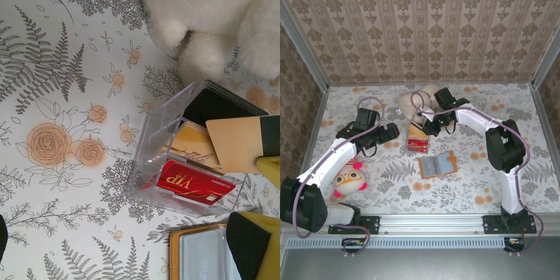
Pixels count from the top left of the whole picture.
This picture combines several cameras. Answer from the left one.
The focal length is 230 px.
Operator: Please estimate the fingertips' distance from the tan credit card at (243, 140).
Robot: approximately 14.5 cm
